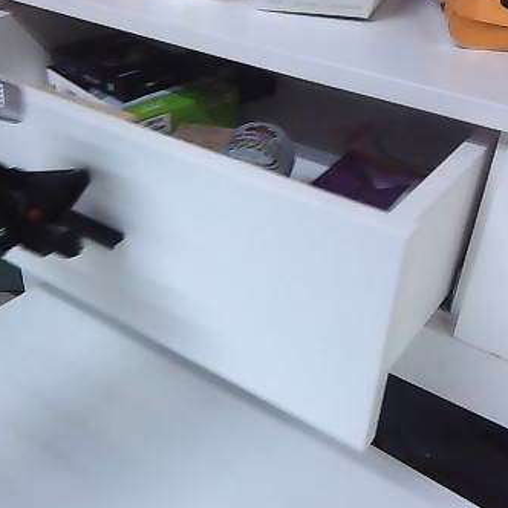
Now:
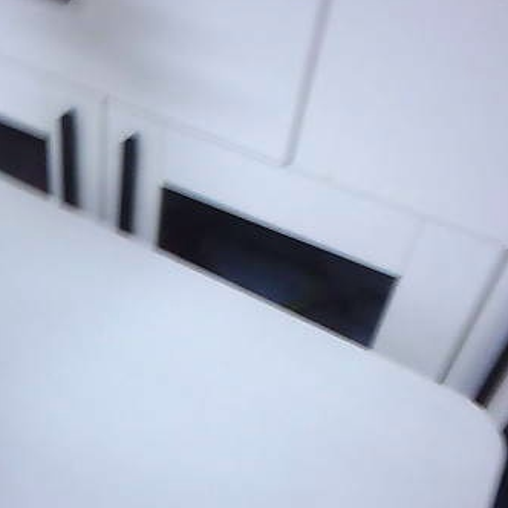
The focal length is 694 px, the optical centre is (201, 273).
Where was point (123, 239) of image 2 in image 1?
hidden
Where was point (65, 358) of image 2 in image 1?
out of view
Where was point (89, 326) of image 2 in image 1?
[238, 495]
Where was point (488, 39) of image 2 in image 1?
out of view
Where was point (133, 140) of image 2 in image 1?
hidden
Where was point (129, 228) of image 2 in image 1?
hidden
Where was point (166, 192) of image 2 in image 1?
hidden
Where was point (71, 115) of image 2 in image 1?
hidden
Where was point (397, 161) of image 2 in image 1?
out of view
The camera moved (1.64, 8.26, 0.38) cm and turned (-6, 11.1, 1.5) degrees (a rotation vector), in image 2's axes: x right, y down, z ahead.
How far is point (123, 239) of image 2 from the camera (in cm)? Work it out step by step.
Match in image 1: hidden, so can't triangulate
Depth ≈ 71.3 cm
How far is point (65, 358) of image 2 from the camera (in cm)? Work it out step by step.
Match in image 1: out of view, so can't triangulate
Depth ≈ 58.7 cm
